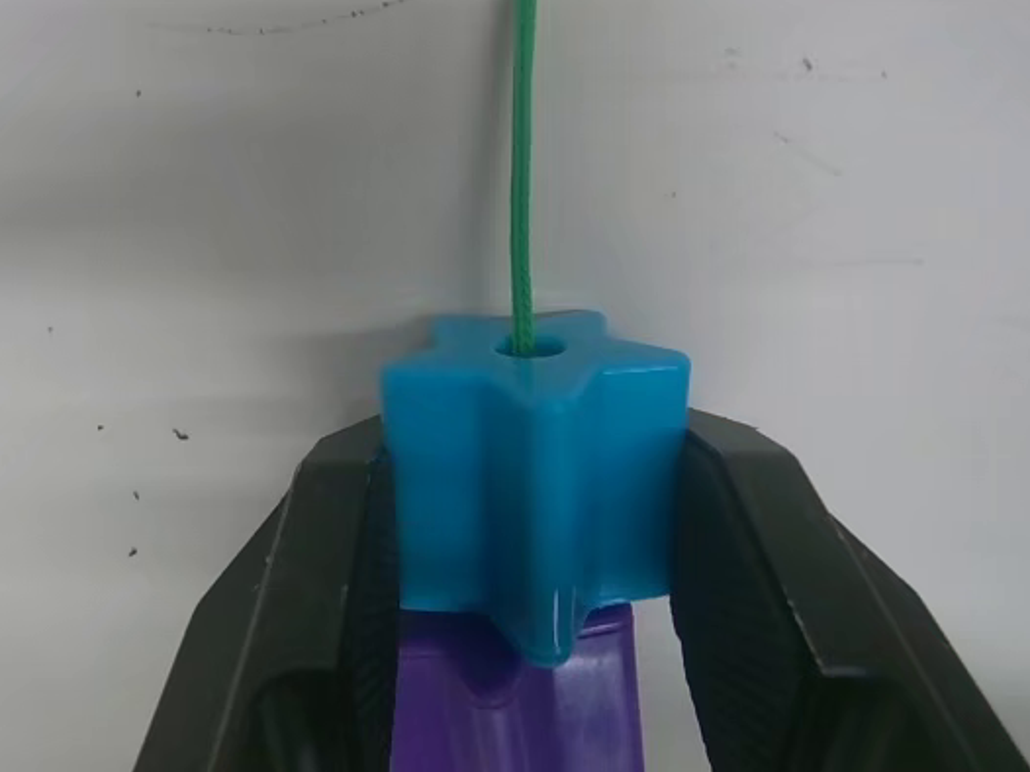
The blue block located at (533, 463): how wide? 3 centimeters.
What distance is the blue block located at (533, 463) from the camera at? 8 centimeters.
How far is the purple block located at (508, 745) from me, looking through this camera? 9 centimeters.
